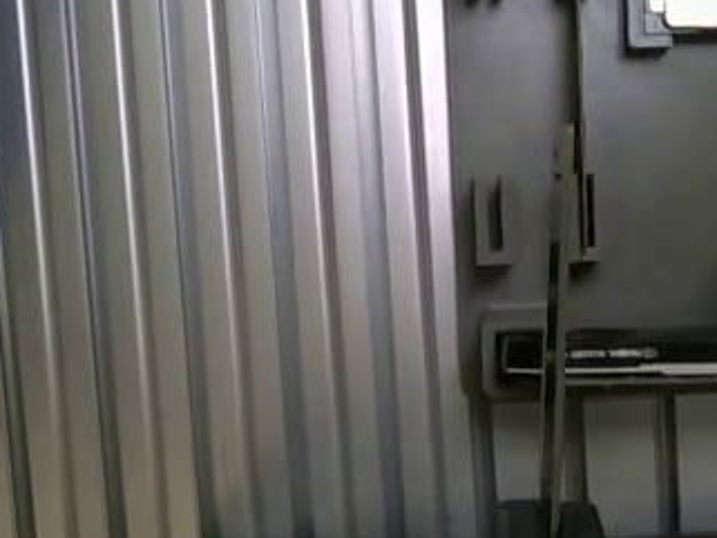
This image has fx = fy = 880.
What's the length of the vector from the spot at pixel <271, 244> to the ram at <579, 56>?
About 14.9cm.
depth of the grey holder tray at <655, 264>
About 35.3cm.
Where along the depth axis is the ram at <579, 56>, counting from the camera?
About 34.8cm.
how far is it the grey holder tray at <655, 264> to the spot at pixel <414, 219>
About 10.2cm.
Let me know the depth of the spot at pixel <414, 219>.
About 37.0cm.
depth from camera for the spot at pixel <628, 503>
About 36.5cm.
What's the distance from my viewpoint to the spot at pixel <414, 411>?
About 37.3cm.
